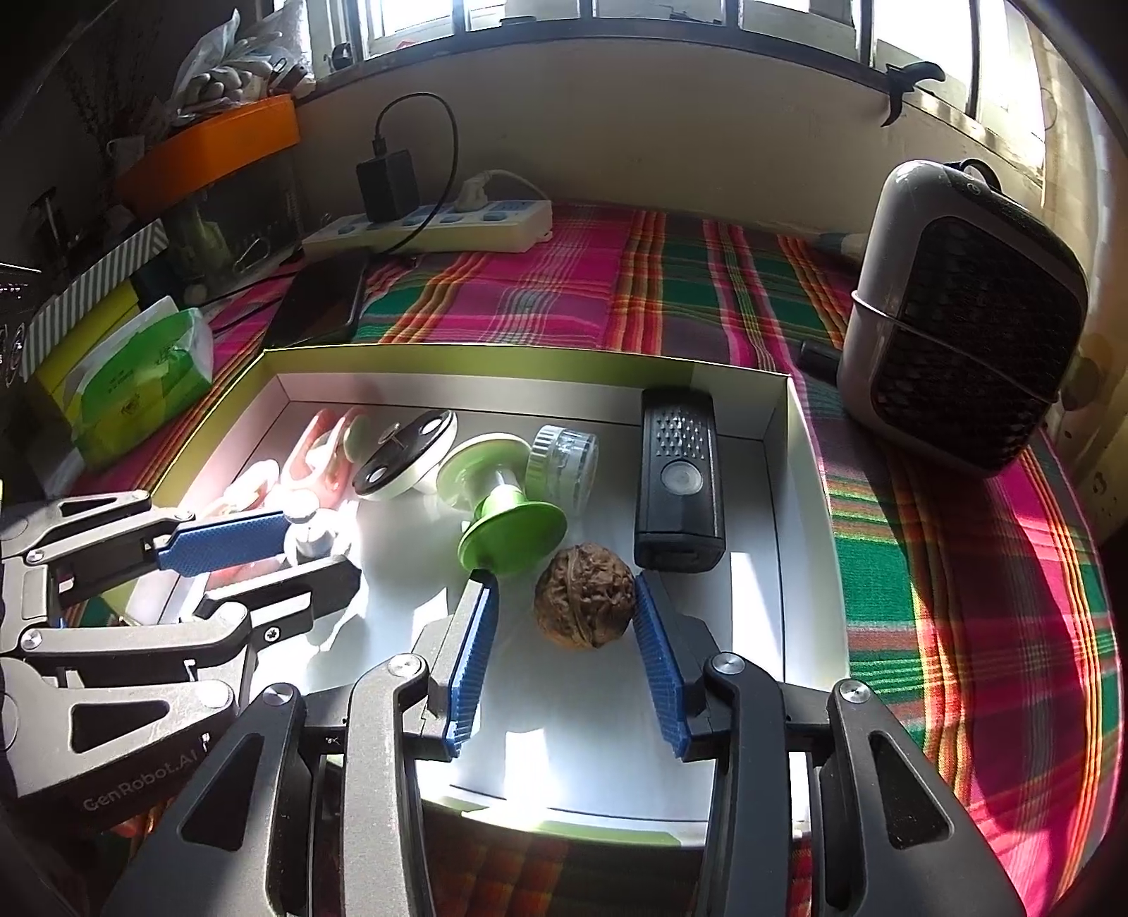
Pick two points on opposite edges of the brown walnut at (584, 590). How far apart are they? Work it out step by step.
Actual span ≈ 2.9 cm
Edge pixels: (584, 543), (584, 649)
Apparent span = 649 − 543 = 106 px
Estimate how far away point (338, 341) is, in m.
0.24
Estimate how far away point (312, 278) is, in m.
0.30
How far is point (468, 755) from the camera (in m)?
0.10
